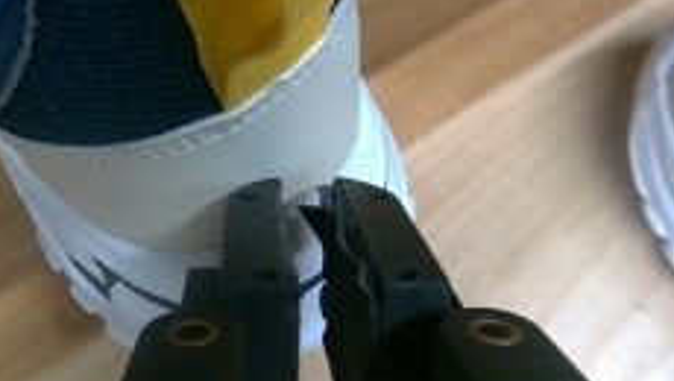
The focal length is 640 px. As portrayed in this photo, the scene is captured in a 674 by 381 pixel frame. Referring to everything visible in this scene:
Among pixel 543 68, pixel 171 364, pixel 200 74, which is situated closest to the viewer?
pixel 171 364

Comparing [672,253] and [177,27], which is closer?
[177,27]

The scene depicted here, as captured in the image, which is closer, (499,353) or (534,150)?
(499,353)

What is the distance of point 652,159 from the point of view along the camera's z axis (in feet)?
0.571

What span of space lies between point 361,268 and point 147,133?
0.043 m

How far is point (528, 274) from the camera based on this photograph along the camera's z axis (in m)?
0.176

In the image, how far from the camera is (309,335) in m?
0.148

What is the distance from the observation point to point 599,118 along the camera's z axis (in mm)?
196

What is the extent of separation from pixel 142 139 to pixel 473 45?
0.123 m

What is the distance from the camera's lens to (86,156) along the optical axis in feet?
0.354

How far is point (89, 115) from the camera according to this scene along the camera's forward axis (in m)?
0.100

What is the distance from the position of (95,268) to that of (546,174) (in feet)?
0.412

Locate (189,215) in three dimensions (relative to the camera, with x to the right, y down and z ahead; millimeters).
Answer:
(-27, 4, 112)

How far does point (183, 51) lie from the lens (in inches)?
3.56

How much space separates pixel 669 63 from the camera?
17.2cm

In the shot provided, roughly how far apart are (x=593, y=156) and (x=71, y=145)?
14.6 centimetres

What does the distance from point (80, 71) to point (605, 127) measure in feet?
0.503

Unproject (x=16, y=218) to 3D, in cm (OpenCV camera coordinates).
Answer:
(-8.4, 0.7, 15.8)

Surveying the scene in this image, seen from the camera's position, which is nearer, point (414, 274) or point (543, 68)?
point (414, 274)

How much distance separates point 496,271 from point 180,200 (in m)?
0.099

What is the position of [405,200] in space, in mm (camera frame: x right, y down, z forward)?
(17, 3, 168)

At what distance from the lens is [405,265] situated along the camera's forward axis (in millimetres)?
87

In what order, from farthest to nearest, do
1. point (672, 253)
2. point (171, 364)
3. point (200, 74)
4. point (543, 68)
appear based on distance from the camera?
point (543, 68)
point (672, 253)
point (200, 74)
point (171, 364)
